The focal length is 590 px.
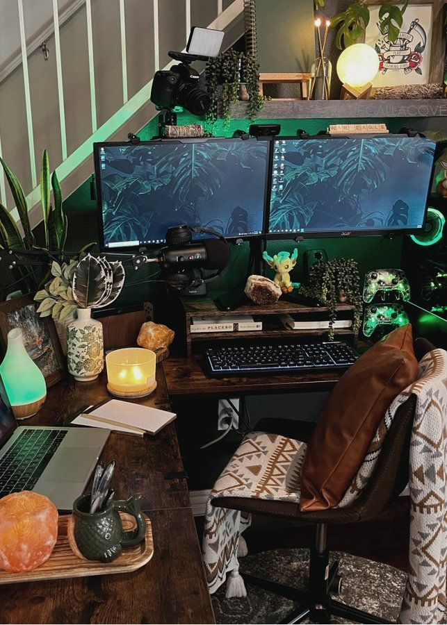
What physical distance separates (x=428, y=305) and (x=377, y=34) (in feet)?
3.82

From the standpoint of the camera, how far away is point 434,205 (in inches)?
99.7

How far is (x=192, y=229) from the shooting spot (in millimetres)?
2260

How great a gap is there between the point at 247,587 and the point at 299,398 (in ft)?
3.19

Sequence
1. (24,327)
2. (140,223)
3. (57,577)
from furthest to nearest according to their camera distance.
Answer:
1. (140,223)
2. (24,327)
3. (57,577)

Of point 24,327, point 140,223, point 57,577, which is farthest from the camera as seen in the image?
point 140,223

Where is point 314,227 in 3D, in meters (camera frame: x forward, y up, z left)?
(2.46, 0.35, -0.38)

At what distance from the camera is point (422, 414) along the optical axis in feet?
4.56

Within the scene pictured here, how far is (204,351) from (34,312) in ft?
2.10

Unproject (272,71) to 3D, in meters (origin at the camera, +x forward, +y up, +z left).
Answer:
(2.49, 1.01, -0.21)

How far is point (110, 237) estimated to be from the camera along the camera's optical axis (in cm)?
223

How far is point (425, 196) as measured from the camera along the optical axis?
8.10 ft

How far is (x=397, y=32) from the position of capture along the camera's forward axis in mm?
2426

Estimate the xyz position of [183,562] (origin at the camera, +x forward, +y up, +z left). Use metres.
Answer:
(1.13, -0.48, 0.08)

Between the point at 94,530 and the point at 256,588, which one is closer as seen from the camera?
the point at 94,530

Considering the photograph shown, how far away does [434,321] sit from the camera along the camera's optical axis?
2.50 meters

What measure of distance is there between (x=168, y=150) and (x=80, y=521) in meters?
1.48

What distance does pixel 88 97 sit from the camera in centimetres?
276

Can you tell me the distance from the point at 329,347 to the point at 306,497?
0.77 meters

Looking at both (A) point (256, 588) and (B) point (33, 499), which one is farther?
(A) point (256, 588)

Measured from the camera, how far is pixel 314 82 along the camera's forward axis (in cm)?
248

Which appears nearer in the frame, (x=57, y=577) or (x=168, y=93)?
(x=57, y=577)

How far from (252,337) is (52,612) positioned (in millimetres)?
1435
